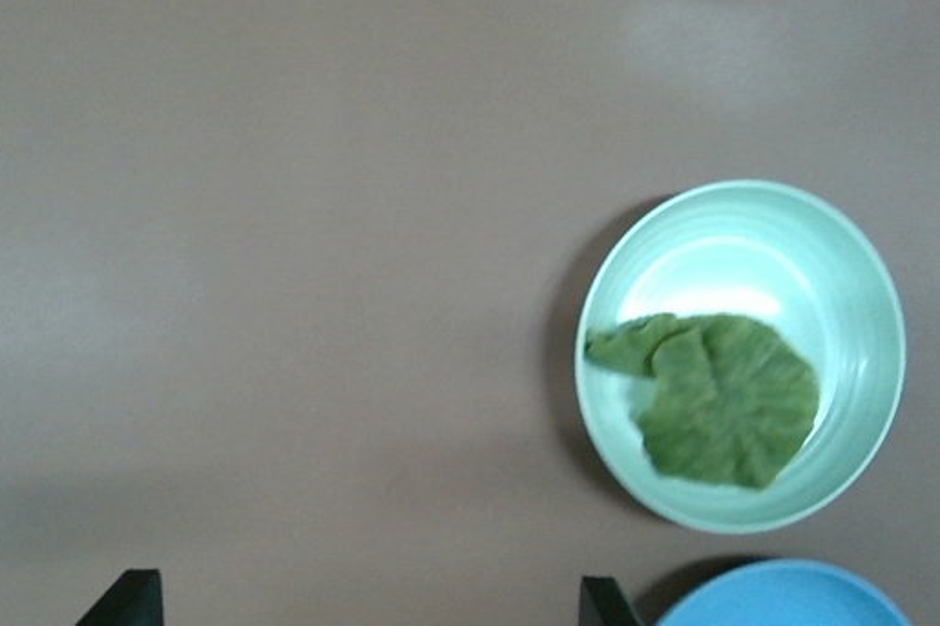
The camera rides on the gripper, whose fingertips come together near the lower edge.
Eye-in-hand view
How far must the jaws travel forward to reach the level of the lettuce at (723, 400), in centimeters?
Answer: 24.2 cm.
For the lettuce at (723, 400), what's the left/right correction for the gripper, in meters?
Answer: Right 0.186 m.
